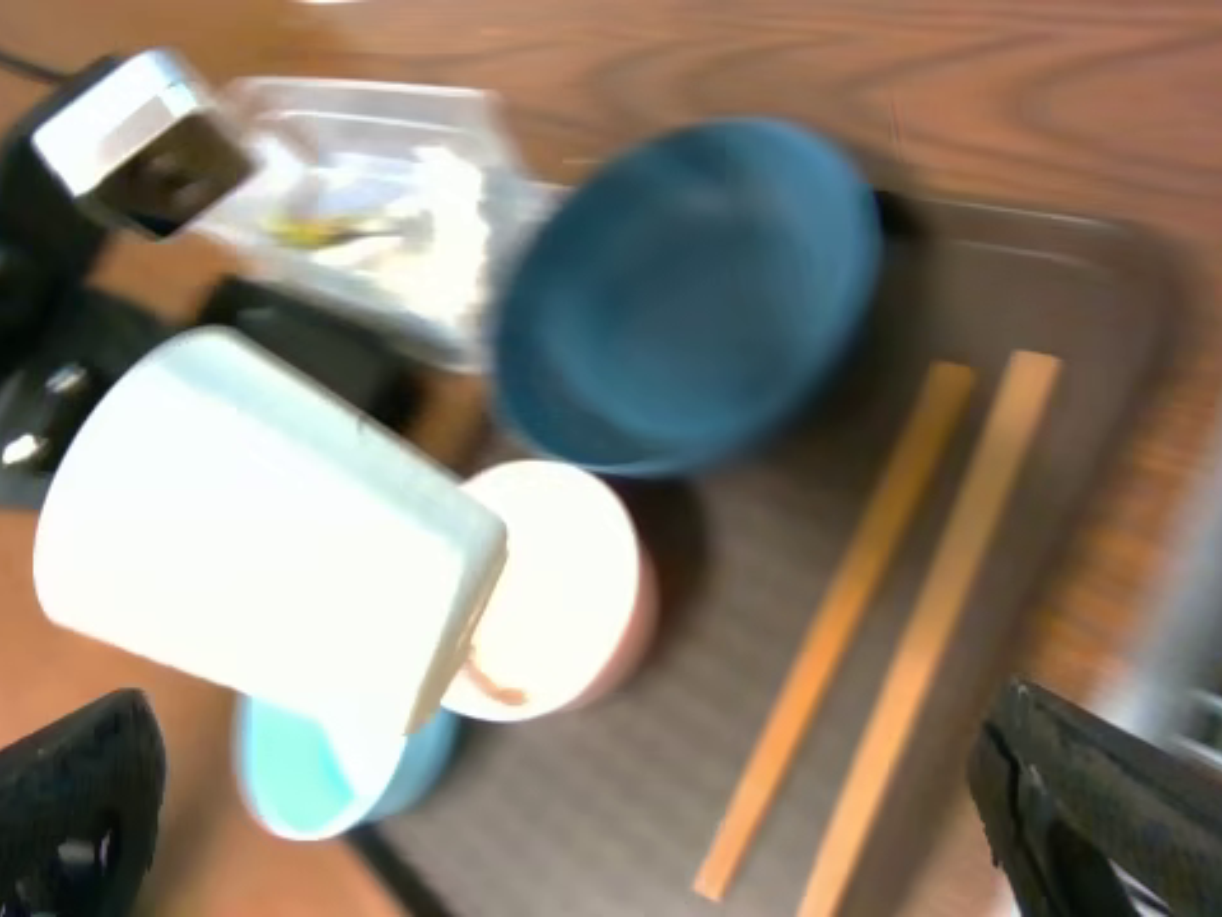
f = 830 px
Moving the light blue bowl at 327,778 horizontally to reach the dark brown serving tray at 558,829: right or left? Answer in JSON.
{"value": "right"}
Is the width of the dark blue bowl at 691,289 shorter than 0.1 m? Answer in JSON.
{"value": false}
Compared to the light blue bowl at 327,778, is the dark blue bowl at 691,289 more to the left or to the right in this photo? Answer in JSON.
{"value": "right"}
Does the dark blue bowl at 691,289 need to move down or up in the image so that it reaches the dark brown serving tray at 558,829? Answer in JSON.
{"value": "down"}
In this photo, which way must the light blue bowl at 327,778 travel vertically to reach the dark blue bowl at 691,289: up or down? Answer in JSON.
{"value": "up"}
